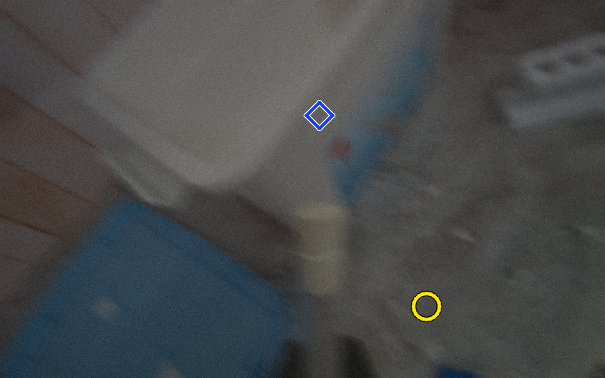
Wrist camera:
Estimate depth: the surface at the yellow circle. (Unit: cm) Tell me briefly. Somewhere near 22.5 centimetres.
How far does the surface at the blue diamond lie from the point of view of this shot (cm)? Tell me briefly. 17.1 centimetres from the camera.
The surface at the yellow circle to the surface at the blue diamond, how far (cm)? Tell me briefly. roughly 17.7 centimetres
